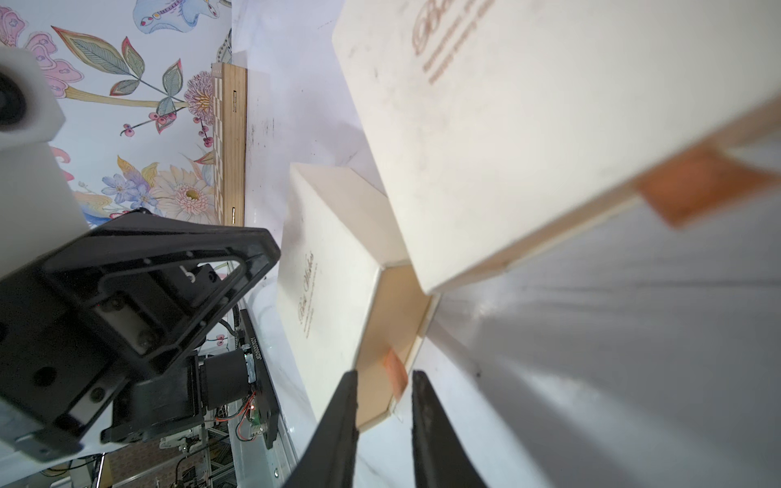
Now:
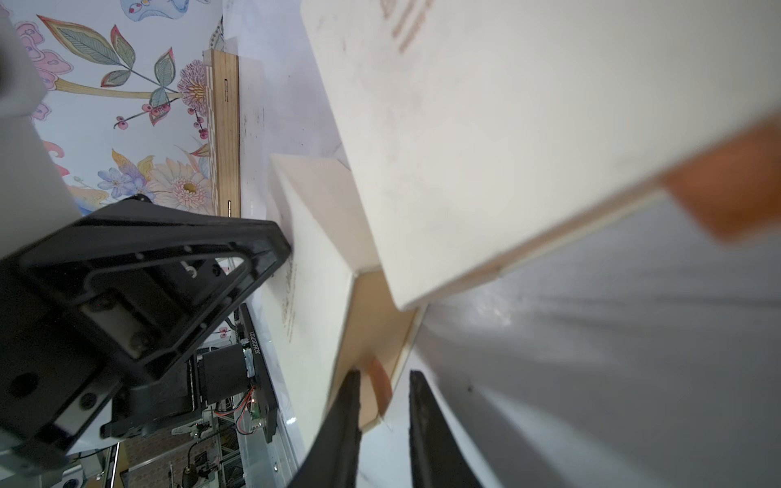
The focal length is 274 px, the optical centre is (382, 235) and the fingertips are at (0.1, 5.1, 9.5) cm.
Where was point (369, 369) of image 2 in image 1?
[384, 359]
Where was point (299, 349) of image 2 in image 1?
[317, 344]
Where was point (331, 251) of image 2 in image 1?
[357, 248]
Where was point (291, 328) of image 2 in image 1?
[309, 324]
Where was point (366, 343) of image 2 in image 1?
[383, 334]
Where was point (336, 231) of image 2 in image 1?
[361, 231]
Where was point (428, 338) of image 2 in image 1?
[438, 330]
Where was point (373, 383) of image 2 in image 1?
[388, 372]
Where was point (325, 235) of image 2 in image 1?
[350, 234]
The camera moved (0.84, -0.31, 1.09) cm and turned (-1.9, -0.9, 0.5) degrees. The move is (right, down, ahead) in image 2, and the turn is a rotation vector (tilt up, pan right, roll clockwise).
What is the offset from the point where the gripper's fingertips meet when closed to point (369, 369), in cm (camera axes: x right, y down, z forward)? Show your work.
In image 1: (384, 359)
Lens distortion: small
Without the rotation = (384, 359) rotated by (1.9, 0.9, -0.5) degrees = (389, 348)
Disparity in y = 348 - 369 = -21 px
Pixels from centre = 348 - 235 = 113 px
Depth = (focal length × move down - pixels from centre × move ahead) / disparity = (274 × (-0.31) - 113 × 1.09) / (-21) = (-84.94 - 123.17) / (-21) = -208.11 / (-21) = 9.9 cm
Right of the camera ≈ -0.5 cm
Down from the camera ≈ 4.5 cm
From the fingertips = (right, down, depth) - fingertips = (-0.5, 4.5, 9.9) - (0.1, 5.1, 9.5) = (-0.6, -0.6, 0.4) cm
If I closed now, would that point be between the fingertips? maybe
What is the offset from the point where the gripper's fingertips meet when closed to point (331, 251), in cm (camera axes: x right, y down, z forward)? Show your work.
In image 1: (357, 248)
Lens distortion: small
Without the rotation = (357, 248) rotated by (1.9, 0.9, -0.5) degrees = (361, 239)
Disparity in x = 361 - 331 = 30 px
Pixels from centre = 361 - 382 = -21 px
Depth = (focal length × move right - pixels from centre × move ahead) / disparity = (274 × 0.84 - (-21) × 1.09) / 30 = (230.16 - (-22.89)) / 30 = 253.05 / 30 = 8.4 cm
Right of the camera = (x - centre x) × depth / focal length = (331 - 382) × 8.4 / 274 = -1.6 cm
Down from the camera = (y - centre y) × depth / focal length = (251 - 235) × 8.4 / 274 = 0.5 cm
From the fingertips = (right, down, depth) - fingertips = (-1.6, 0.5, 8.4) - (0.1, 5.1, 9.5) = (-1.7, -4.6, -1.1) cm
If I closed now, would that point be between the fingertips? no
